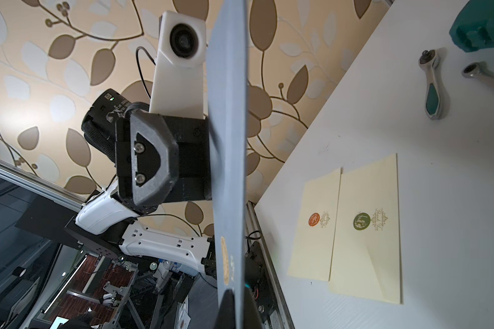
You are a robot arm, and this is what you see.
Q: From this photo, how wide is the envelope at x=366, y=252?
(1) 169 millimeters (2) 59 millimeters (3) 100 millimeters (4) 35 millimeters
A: 3
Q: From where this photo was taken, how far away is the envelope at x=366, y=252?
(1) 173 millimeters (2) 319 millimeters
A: 2
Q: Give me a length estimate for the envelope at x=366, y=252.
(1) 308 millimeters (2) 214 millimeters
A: 2
